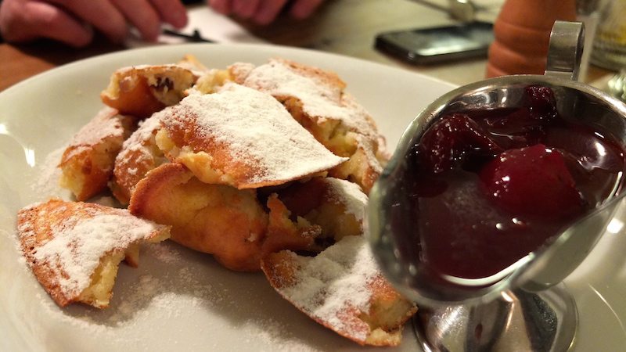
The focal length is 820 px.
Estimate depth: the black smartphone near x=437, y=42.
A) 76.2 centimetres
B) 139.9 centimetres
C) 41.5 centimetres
A
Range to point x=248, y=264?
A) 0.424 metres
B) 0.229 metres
A
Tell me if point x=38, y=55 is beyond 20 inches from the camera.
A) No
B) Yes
B
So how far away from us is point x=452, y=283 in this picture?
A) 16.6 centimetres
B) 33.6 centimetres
B
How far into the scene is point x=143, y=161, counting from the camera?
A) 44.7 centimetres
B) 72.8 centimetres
A
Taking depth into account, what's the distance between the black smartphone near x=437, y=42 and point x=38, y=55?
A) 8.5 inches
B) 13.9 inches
B
